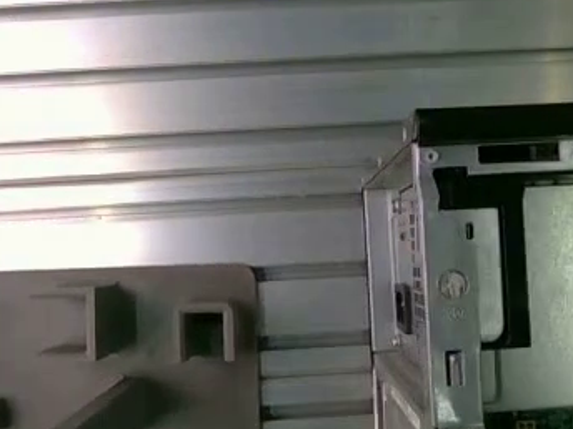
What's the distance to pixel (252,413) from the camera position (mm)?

366 mm

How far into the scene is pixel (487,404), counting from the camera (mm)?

218 mm

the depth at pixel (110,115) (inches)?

15.1 in

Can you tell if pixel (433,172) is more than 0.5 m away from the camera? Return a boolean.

false

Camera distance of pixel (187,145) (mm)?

381 mm

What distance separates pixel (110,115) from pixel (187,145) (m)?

0.047 m

